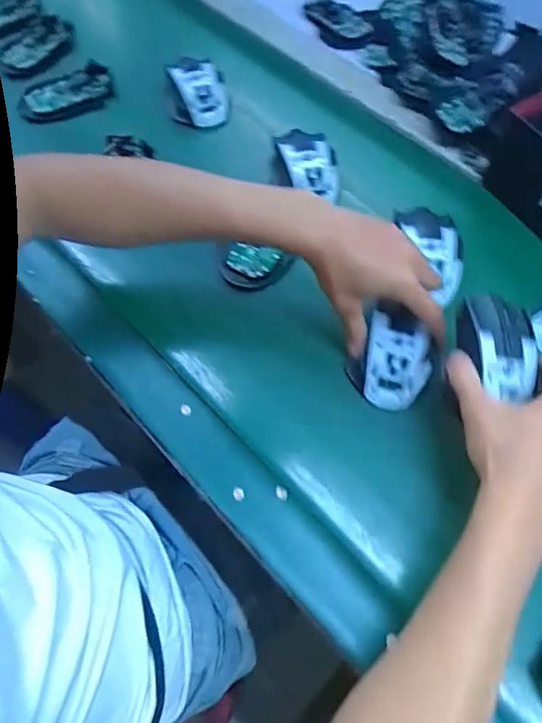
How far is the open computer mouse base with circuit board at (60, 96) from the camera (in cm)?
63.7
